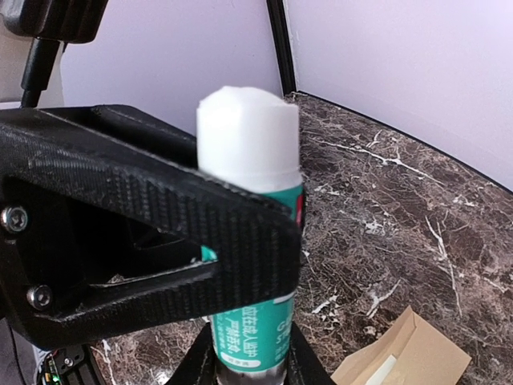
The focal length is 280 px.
Q: depth of the small white cap
Give it in centimeters. Leave out the unit.
A: 4.9
Q: To pick up the small white cap, how wide is it across, in centimeters? Leave out the unit.
A: 2.0
